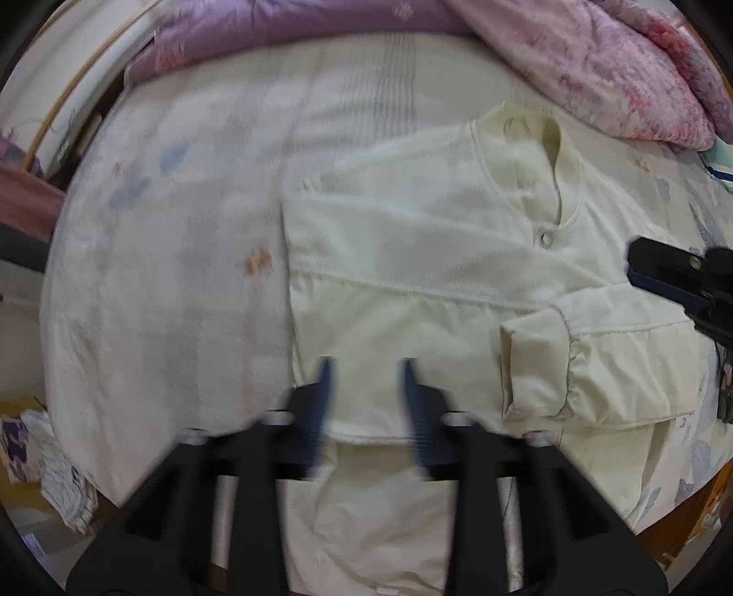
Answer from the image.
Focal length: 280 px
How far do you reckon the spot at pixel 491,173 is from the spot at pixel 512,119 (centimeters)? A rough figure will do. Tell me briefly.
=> The distance is about 10 cm.
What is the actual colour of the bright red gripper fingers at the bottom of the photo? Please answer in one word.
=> Black
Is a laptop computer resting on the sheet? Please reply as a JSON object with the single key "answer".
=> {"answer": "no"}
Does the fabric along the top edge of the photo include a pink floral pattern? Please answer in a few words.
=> Yes, it does.
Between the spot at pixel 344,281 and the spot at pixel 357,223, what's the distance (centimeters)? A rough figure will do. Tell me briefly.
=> Best guess: 6 cm.
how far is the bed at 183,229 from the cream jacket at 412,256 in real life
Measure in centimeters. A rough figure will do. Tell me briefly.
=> About 27 cm apart.
